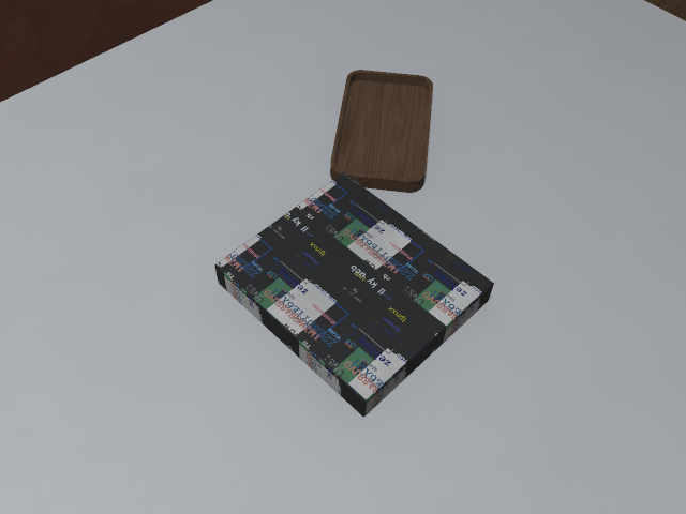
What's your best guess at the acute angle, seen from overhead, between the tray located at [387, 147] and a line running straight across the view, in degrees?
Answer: 83
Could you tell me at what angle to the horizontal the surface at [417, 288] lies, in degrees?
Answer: 0
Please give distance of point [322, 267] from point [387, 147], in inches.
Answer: 6.5
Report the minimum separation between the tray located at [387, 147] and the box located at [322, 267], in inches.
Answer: 0.3
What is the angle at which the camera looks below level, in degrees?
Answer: 53
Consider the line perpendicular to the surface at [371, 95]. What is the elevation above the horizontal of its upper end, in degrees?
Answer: 90
